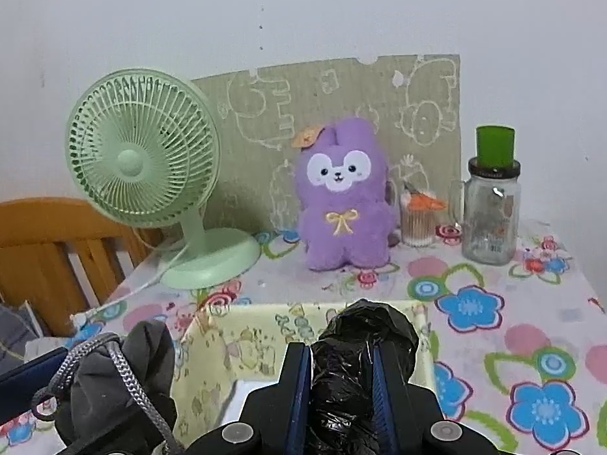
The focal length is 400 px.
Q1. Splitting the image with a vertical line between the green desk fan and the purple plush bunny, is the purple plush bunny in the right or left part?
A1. right

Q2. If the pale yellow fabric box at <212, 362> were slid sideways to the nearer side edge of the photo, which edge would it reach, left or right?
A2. left

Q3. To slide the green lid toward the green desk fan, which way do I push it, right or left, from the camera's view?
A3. left

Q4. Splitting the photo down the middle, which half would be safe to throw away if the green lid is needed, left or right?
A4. left

